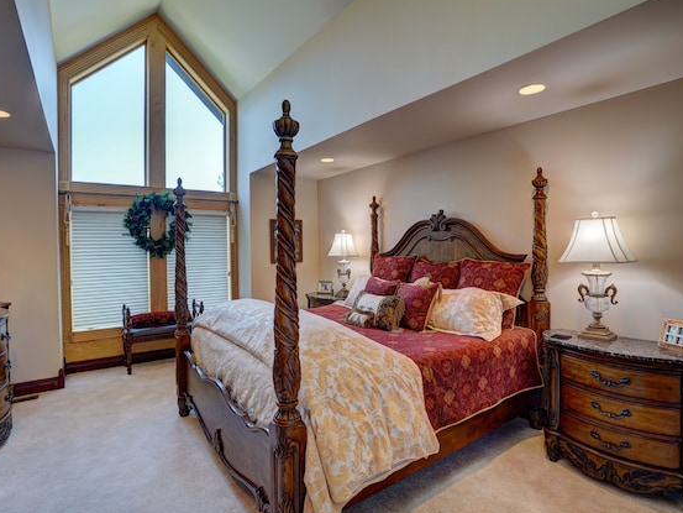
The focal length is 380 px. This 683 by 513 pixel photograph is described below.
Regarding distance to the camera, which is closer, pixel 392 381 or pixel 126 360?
pixel 392 381

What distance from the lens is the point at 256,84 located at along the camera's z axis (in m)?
4.76

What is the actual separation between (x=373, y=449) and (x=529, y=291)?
6.99ft

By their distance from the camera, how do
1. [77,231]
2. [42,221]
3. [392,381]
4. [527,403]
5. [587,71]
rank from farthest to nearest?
[77,231], [42,221], [527,403], [587,71], [392,381]

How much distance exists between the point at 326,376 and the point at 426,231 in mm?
2484

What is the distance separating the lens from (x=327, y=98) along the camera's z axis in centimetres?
351

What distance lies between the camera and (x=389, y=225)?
440 centimetres

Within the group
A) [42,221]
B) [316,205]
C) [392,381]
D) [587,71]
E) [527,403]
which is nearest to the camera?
[392,381]

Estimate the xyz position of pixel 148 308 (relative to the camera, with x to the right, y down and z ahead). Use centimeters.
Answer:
(-250, 67, 475)

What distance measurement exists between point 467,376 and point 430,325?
599 millimetres

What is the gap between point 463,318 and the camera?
2.78 meters

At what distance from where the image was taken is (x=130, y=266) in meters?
4.63

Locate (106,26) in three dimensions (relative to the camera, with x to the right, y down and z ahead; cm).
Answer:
(-270, -264, 418)

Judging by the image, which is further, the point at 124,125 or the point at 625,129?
the point at 124,125

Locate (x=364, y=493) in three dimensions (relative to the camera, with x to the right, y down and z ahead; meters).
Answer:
(0.11, 1.18, 1.88)

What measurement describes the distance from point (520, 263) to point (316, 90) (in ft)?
8.02

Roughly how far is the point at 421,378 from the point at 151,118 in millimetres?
4644

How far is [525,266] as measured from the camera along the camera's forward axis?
3.07 metres

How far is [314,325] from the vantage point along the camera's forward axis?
2333 mm

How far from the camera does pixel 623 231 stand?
271 centimetres

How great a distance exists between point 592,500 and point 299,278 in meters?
4.02

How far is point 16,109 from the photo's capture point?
2.45 meters

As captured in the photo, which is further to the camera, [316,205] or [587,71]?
[316,205]
